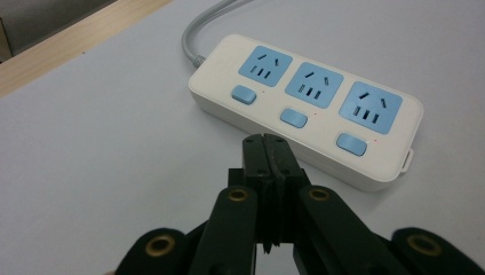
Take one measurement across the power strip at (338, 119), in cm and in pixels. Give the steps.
Actual span ≈ 17.7 cm
Endpoints: (210, 55), (412, 156)
Span in pixels = √((412 − 210)² + (156 − 55)²) = 226 px
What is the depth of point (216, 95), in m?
0.19
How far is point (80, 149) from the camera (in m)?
0.22
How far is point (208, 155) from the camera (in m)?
0.20
